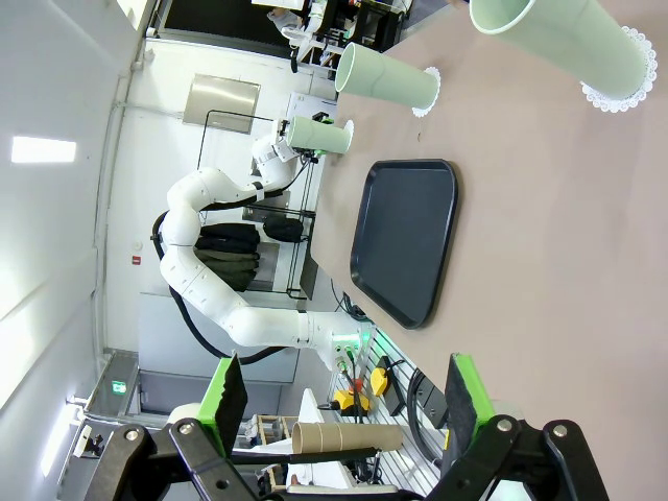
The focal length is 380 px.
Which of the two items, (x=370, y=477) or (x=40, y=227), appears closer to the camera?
(x=370, y=477)

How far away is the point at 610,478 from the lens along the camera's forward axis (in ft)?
0.728

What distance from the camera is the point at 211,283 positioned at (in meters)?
0.978

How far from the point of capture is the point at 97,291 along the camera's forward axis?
3.790 meters

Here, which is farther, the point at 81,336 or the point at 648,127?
the point at 81,336

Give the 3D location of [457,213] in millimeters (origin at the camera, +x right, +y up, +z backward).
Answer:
(169, 70, -506)

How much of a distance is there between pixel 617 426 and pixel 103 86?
4.143 meters

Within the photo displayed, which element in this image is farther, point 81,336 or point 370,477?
point 81,336

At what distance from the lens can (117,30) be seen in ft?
8.989

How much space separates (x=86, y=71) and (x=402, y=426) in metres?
3.547

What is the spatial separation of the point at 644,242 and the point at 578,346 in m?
0.113

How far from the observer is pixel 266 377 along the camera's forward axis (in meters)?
4.522

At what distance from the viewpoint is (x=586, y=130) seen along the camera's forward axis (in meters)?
0.301

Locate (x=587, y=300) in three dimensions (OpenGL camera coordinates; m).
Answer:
(0.231, -0.034, -0.294)

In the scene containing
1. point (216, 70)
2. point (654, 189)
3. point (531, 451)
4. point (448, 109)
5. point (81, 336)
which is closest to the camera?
point (531, 451)

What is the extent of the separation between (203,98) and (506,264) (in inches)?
165.83

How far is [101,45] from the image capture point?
8.348ft

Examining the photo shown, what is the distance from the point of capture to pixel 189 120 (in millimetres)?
3809

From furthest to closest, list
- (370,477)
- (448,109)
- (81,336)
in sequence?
(81,336) > (370,477) > (448,109)

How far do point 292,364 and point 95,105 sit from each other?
3711mm

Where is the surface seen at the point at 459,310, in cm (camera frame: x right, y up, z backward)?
(16.2, -6.2, -47.7)

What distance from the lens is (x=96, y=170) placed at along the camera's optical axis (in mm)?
3285

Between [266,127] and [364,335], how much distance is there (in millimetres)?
3605
